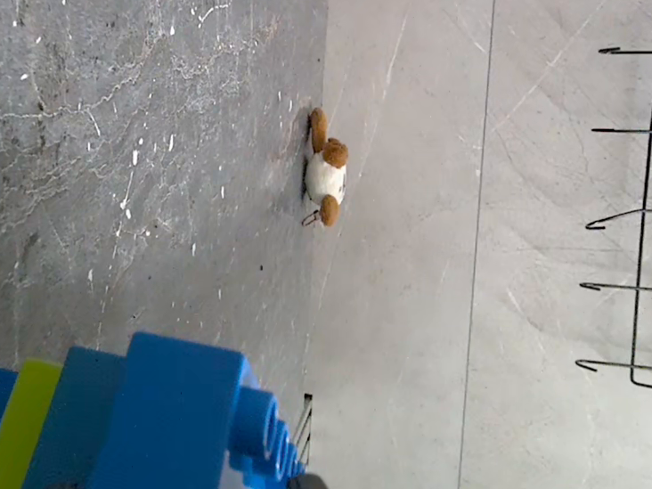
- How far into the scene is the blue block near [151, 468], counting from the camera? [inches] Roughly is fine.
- 4 inches.
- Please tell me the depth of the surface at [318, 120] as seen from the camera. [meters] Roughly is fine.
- 0.62 meters.
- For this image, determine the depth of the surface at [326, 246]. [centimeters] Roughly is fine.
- 77 centimeters.
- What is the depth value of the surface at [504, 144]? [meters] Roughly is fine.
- 0.73 meters.
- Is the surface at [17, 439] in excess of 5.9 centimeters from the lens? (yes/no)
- Yes.
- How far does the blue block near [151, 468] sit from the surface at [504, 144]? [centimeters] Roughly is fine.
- 69 centimeters.
